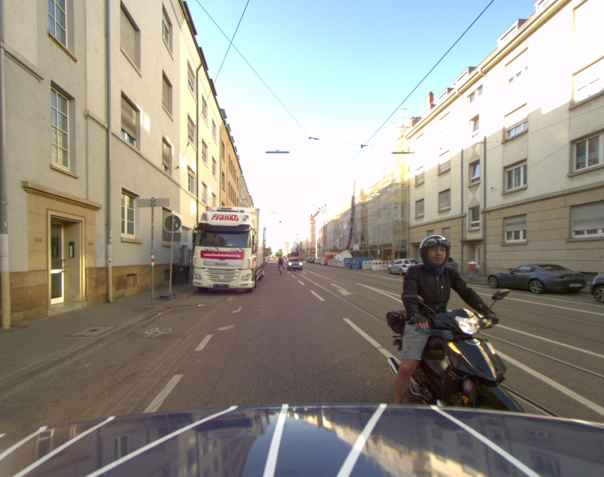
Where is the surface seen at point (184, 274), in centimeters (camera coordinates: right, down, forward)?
(-611, 185, 1446)

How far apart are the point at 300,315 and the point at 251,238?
4.67 metres

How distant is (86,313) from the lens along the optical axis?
751 centimetres

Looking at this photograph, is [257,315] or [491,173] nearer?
[257,315]

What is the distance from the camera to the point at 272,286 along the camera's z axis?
53.9 feet

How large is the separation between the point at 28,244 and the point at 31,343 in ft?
7.49

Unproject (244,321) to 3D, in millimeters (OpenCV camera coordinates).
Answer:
(-1527, 2186, 7338)

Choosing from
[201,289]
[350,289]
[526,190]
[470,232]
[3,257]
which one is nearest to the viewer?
[3,257]

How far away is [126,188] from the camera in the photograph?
399 inches

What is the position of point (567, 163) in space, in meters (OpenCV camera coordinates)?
(13.21, -3.67, 15.66)

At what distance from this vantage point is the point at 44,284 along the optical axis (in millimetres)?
6242

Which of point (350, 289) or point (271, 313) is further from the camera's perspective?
point (350, 289)

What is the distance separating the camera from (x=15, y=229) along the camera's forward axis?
18.4ft

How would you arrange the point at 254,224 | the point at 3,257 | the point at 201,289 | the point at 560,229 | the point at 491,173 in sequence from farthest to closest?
the point at 491,173
the point at 560,229
the point at 254,224
the point at 201,289
the point at 3,257

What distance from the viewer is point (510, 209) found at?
62.3 feet

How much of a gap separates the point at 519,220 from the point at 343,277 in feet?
38.0

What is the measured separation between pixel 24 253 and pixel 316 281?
1516cm

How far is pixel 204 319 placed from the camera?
296 inches

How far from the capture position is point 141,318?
7.15m

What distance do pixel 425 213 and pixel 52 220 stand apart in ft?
94.0

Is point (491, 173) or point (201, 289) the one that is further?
point (491, 173)

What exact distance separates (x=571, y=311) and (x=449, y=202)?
59.3ft

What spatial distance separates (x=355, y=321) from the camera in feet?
23.9
